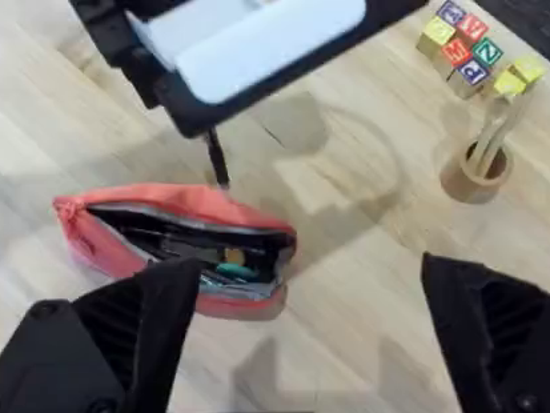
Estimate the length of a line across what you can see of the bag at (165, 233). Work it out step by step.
Real size ≈ 20.3 cm
Endpoints: (73, 196), (284, 282)
Apparent size = sqrt((284 - 73)^2 + (282 - 196)^2) = 228 px
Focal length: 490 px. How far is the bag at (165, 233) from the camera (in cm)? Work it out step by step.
Distance = focal length * real size / apparent size = 490 * 20.3 / 228 = 43.6 cm
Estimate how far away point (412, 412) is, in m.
0.491
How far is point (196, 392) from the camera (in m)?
0.477
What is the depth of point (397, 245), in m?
0.533
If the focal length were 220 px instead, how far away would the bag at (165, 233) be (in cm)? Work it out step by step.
Distance = focal length * real size / apparent size = 220 * 20.3 / 228 = 19.6 cm
